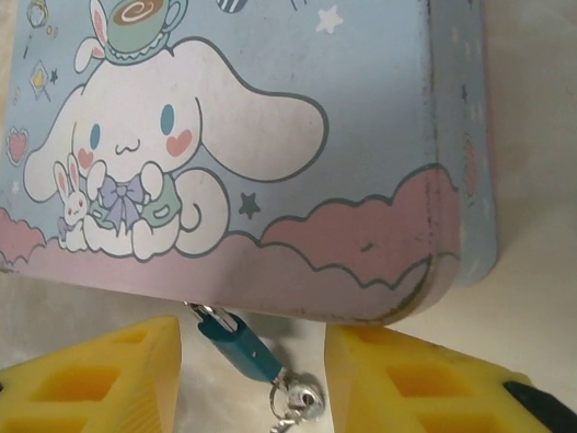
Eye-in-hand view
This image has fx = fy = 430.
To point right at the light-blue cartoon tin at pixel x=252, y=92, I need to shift 0.0 cm to the left and 4.7 cm up.
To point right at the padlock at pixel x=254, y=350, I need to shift 0.1 cm to the right and 4.7 cm down.
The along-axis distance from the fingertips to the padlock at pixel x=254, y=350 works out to 3.9 cm.
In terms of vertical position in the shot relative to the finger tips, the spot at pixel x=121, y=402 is further down.
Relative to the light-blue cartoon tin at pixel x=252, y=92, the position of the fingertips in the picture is lower.
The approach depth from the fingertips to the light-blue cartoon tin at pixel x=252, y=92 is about 2.4 cm.
